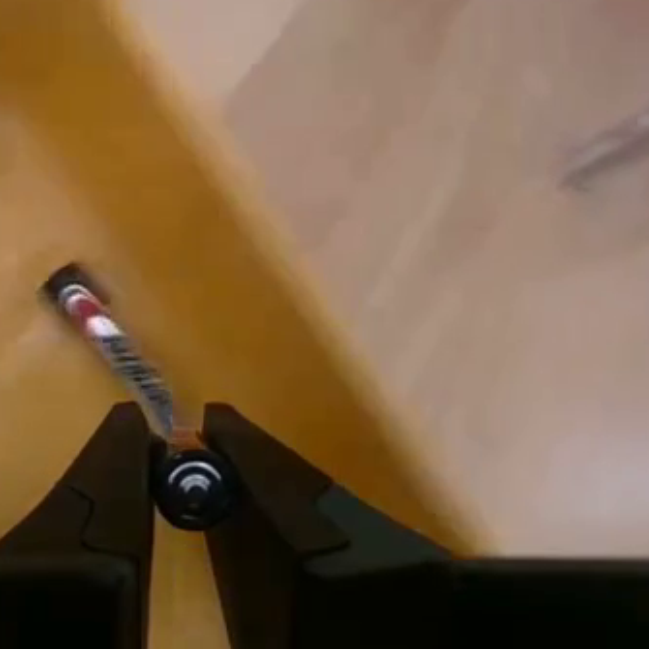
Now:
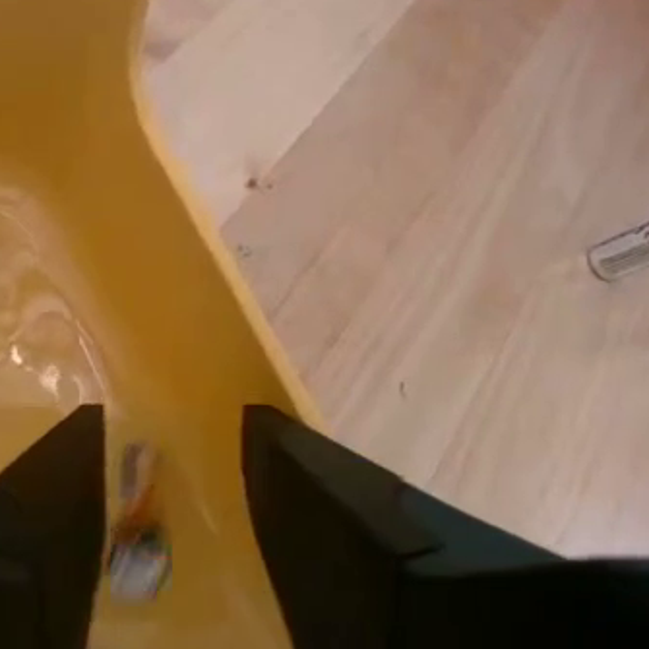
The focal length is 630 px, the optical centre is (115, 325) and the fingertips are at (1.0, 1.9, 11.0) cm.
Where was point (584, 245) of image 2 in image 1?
[557, 153]
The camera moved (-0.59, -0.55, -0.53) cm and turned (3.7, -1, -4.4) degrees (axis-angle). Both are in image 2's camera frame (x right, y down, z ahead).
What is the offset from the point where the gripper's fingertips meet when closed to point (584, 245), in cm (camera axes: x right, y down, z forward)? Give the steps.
Match in image 1: (557, 153)
Lens distortion: small, but the point shifts too little to triangulate reliably
Depth by eye ≈ 23.8 cm
Right of the camera ≈ 18.0 cm
Down from the camera ≈ -3.1 cm
From the fingertips = (right, down, depth) - fingertips = (18.0, -3.1, 23.8) - (1.0, 1.9, 11.0) = (17.0, -5.0, 12.8) cm
Would the fingertips close on that exact spot? no
